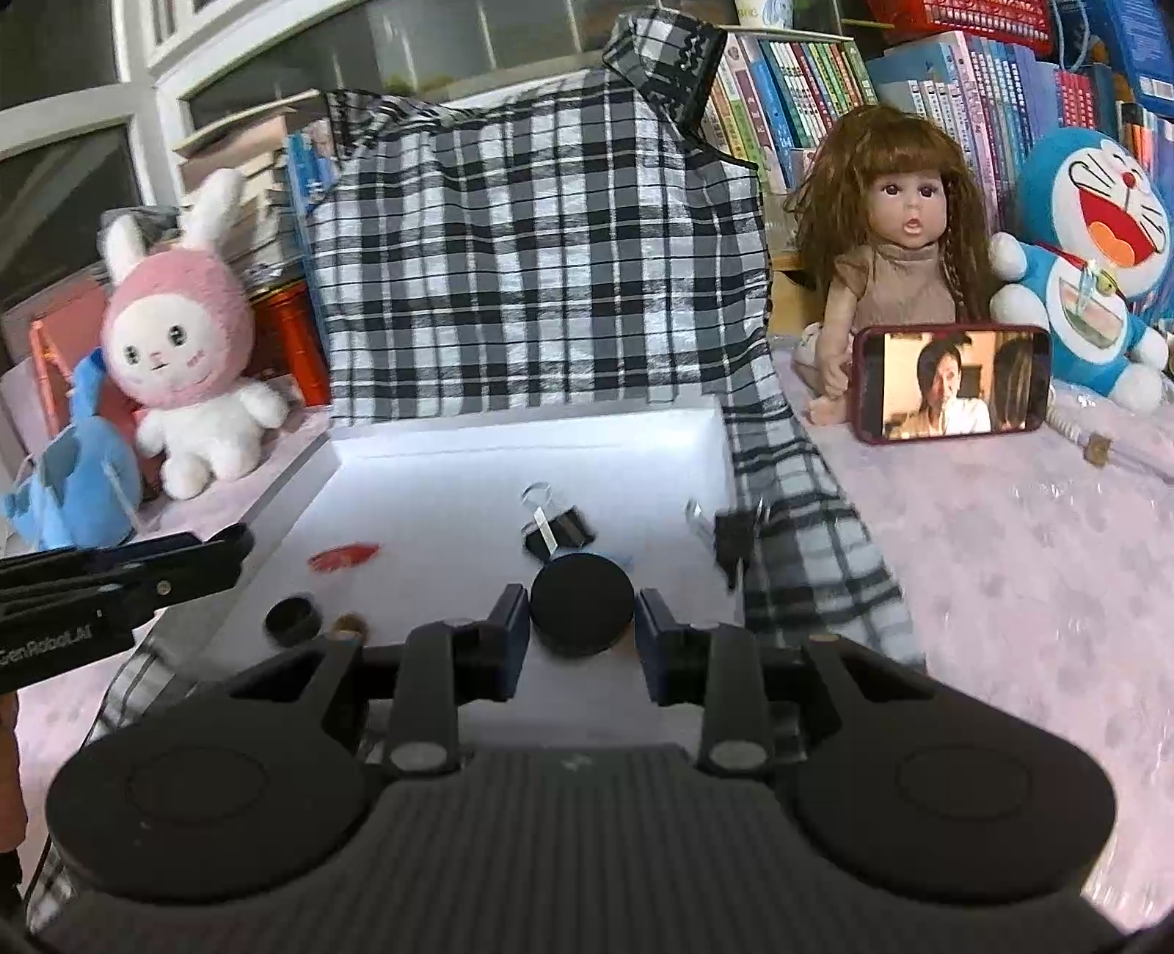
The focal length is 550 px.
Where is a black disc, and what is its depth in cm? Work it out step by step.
Position in the image: (580, 613)
Edge pixels: (581, 551), (581, 658)
Size in the image = 658 − 551 = 107 px
Physical size ≈ 3.0 cm
Distance = focal length × physical size / size in the image = 550 × 3.0 / 107 = 15.4 cm
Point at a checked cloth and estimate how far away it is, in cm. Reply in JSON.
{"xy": [807, 514], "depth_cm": 27.8}
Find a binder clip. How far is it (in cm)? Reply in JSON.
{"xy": [557, 529], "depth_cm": 29.1}
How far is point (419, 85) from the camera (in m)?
0.64
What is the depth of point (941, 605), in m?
0.22
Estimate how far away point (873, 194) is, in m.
0.32
